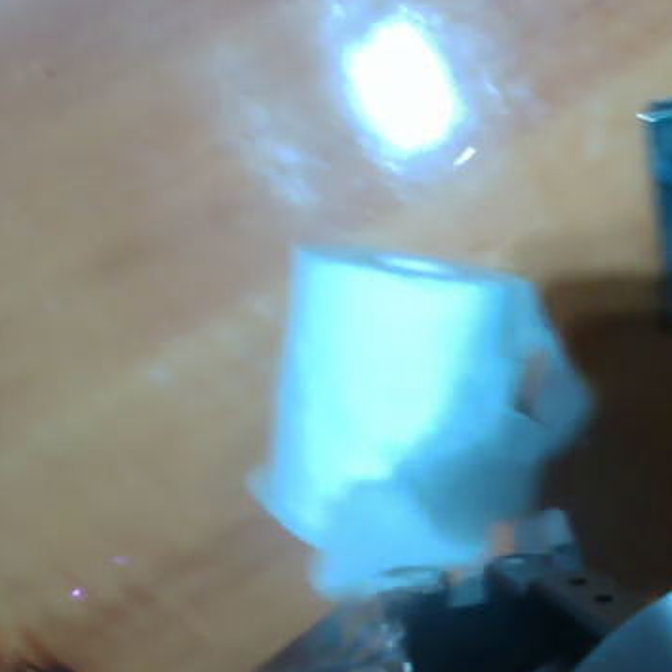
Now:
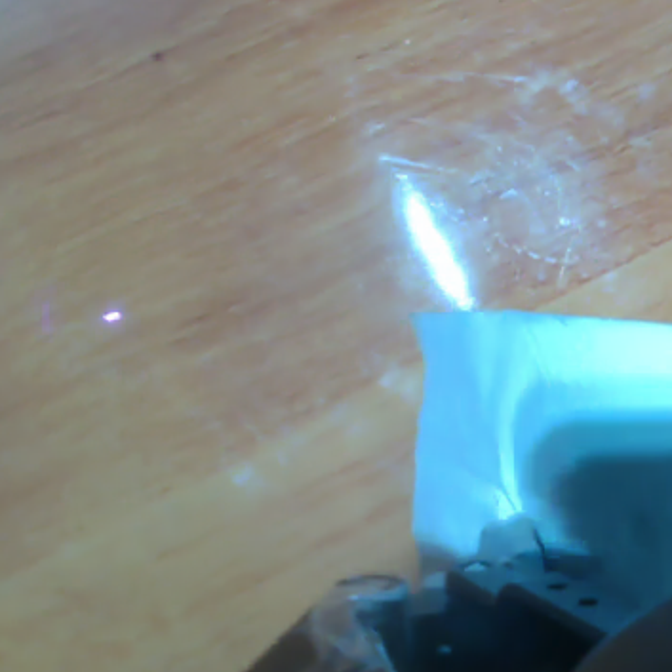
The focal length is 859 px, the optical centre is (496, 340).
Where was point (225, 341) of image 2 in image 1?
[133, 282]
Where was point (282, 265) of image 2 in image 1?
[167, 227]
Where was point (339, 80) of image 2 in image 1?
[192, 92]
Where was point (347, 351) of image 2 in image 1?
[219, 284]
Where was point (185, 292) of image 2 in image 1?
[100, 249]
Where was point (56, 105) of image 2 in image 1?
out of view
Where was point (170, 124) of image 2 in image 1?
[73, 130]
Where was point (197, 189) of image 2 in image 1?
[98, 176]
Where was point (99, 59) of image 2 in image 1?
[15, 85]
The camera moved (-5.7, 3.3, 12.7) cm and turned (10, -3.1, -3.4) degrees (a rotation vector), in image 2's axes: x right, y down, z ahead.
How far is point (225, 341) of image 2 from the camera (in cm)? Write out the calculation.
Match in image 1: (133, 282)
Lens distortion: small
Corrected for the turn = (133, 282) rotated by (-10, 3.1, 3.4) degrees = (186, 412)
Parallax in y = 412 - 341 = 71 px
Pixels from centre = 412 - 340 = 72 px
Depth = (focal length × move down - pixels from centre × move ahead) / parallax = (859 × 3.3 - 72 × 12.7) / 71 = (2834.7 - 914.4) / 71 = 1920.3 / 71 = 27.0 cm
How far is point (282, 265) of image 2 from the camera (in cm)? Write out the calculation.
Match in image 1: (167, 227)
Lens distortion: small
Corrected for the turn = (167, 227) rotated by (-10, 3.1, 3.4) degrees = (225, 361)
Parallax in y = 361 - 265 = 96 px
Pixels from centre = 361 - 340 = 21 px
Depth = (focal length × move down - pixels from centre × move ahead) / parallax = (859 × 3.3 - 21 × 12.7) / 96 = (2834.7 - 266.7) / 96 = 2568 / 96 = 26.8 cm
